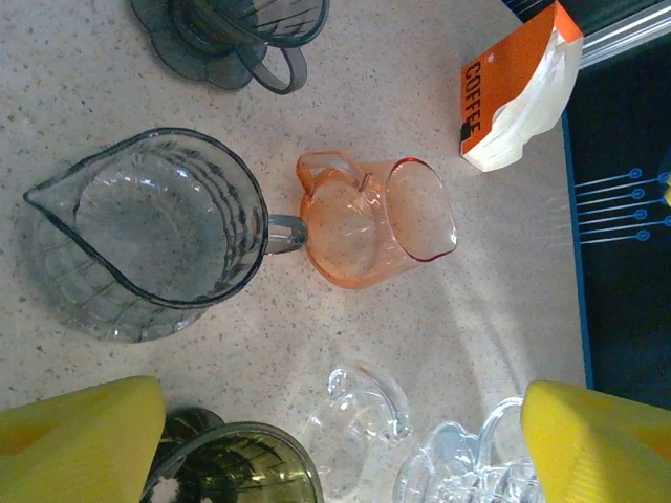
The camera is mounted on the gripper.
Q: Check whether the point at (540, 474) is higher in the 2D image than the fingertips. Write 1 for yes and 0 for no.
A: 0.
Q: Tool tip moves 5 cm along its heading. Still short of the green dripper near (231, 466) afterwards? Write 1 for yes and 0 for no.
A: 1
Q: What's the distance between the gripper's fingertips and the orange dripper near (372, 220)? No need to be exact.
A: 8 in.
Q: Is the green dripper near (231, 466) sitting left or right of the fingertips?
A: Left.
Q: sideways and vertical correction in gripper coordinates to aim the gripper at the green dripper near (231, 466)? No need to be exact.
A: 2 in to the left; 5 in down.
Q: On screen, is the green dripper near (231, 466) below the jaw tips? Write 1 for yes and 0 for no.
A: 1.
